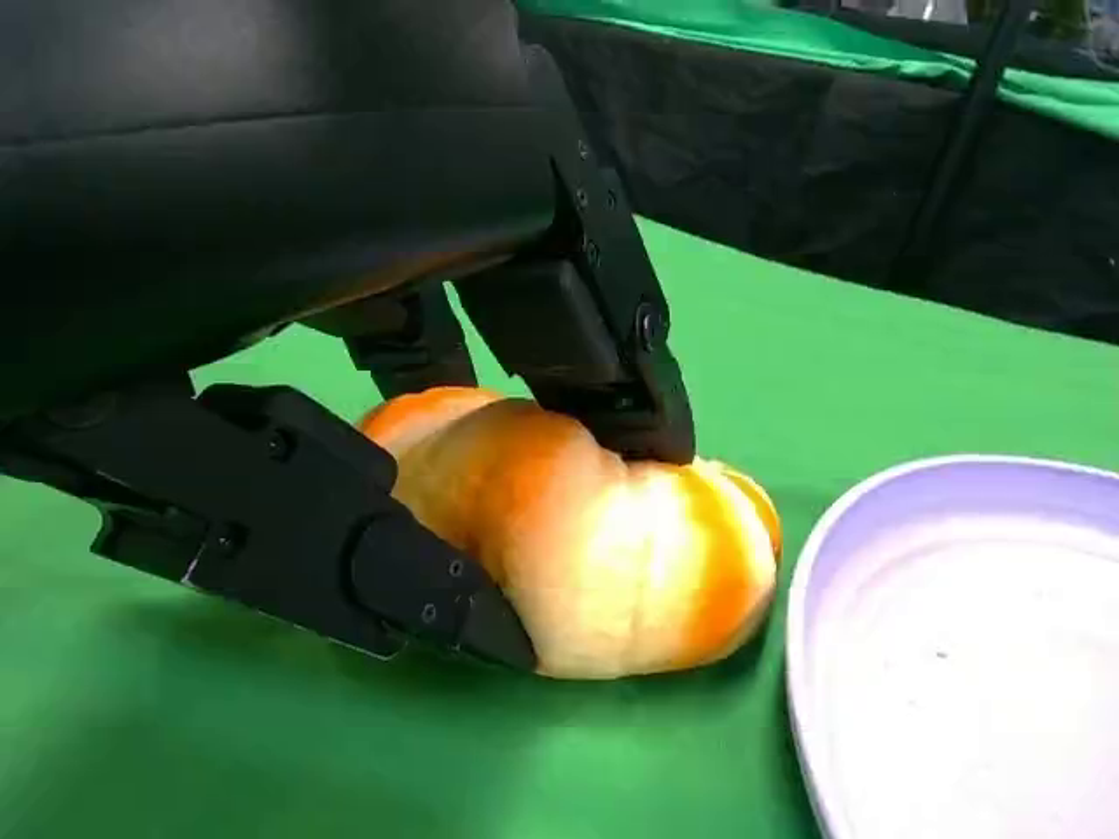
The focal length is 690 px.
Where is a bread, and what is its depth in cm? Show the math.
Position in the image: (597, 544)
Opposite edges: (526, 631), (590, 433)
Size in pixels = sqrt((590 - 526)^2 + (631 - 433)^2) = 208 px
Actual size: about 3.8 cm
Distance from the camera = focal length * actual size / size in pixels = 690 * 3.8 / 208 = 12.6 cm
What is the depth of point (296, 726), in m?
0.133
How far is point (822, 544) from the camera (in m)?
0.157
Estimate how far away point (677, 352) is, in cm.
30.0
